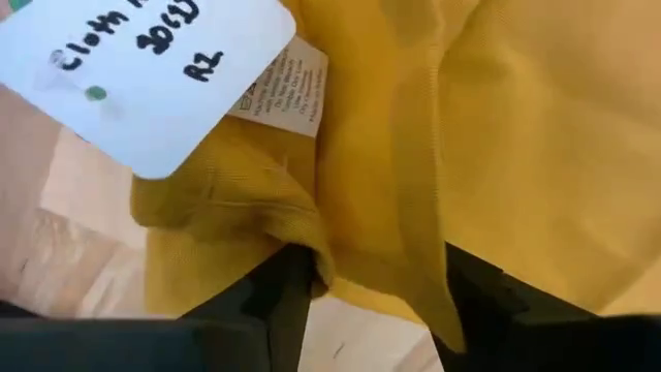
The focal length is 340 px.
Which way is the napkin at x=496, y=134 from the fingertips, left or right, and how far in centimetres? Answer: 5.4 cm to the right
From the wrist camera view, how far is the white tag at x=155, y=71 from the fingertips in centimetres? Answer: 7.6 cm
From the fingertips, how far forward (along the gripper axis) is the napkin at x=496, y=134 in centimetres? Answer: 3.4 cm
Measure how far the napkin at x=496, y=134 sits above or below the gripper's centerline in the wrist view. Measure in centimetres. Answer: 3.1 cm up
